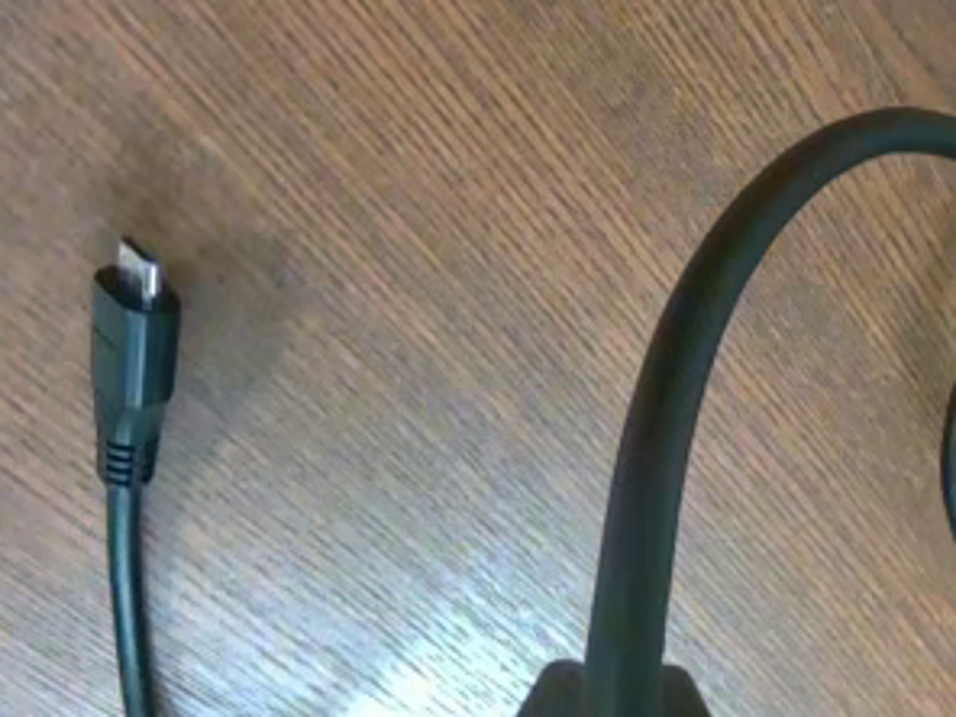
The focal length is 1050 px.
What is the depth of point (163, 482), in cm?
19.3
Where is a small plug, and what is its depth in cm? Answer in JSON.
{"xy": [134, 295], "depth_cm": 17.6}
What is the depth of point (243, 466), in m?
0.196
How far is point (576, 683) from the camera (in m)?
0.088
